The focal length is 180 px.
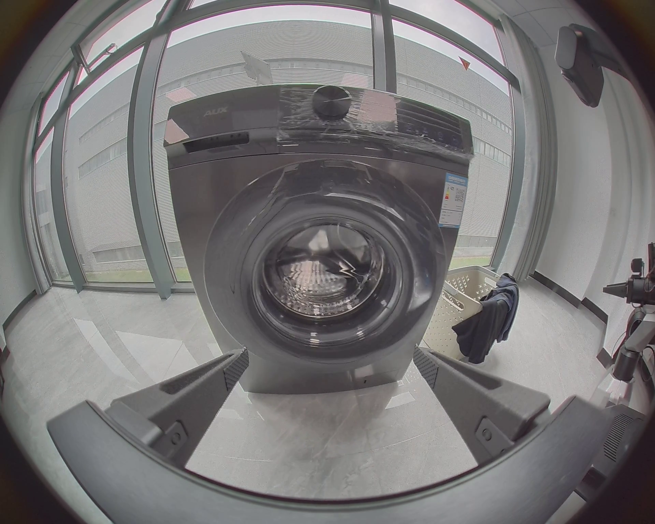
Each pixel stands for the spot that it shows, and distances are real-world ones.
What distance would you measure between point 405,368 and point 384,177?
2.024 ft

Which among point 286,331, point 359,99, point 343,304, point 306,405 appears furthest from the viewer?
point 306,405

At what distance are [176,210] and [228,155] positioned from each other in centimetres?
14.5

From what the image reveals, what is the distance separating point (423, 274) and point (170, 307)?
137.3cm

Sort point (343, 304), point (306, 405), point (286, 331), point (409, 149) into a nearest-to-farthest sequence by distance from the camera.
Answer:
point (409, 149), point (286, 331), point (343, 304), point (306, 405)

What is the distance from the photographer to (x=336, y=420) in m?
0.457

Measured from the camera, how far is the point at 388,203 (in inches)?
10.22

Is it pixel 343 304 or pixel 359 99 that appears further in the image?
pixel 343 304

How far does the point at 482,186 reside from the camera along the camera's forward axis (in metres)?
1.119

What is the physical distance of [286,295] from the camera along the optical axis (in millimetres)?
422

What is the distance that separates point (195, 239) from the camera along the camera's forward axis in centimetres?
28.4

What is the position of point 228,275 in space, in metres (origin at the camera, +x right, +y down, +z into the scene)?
(-0.175, 0.024, 0.289)

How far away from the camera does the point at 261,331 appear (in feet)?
1.184

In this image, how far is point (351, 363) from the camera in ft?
1.364

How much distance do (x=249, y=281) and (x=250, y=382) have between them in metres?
0.411

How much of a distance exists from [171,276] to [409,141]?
153.5cm

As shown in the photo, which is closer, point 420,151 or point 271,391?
point 420,151

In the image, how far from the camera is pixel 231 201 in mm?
235

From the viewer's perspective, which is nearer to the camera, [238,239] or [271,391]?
[238,239]

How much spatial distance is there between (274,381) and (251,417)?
171 mm

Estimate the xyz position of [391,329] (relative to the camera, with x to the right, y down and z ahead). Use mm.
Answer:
(149, 156, 379)

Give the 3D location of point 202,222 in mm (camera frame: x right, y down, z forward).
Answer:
(-223, -71, 273)

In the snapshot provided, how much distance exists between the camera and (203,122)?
19.8 centimetres
